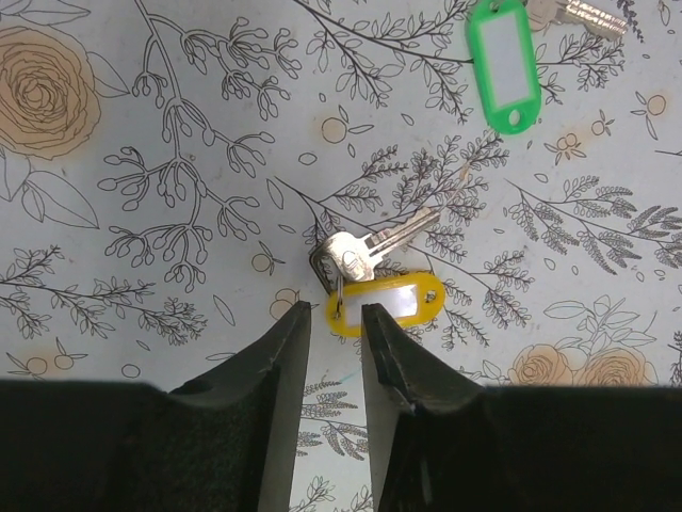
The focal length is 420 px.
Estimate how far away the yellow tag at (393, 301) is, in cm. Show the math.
True size ≈ 4.8 cm
Endpoints: (327, 315), (445, 292)
Apparent size = sqrt((445 - 327)^2 + (315 - 292)^2) = 120 px
Distance = focal length * true size / apparent size = 420 * 4.8 / 120 = 16.8 cm
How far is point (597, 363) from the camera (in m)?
0.19
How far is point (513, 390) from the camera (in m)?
0.03
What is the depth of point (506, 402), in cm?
3.3
